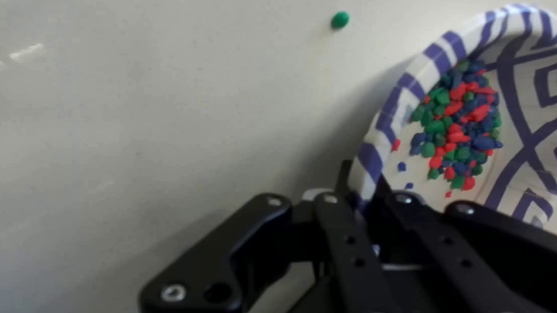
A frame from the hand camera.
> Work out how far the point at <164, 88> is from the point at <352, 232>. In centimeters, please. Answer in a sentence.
I'd say 8.3 centimetres.
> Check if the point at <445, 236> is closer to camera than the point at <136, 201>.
Yep
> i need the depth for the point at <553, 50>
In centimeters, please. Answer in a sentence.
Its depth is about 15.4 centimetres.
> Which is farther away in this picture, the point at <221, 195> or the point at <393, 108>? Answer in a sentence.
It's the point at <221, 195>.
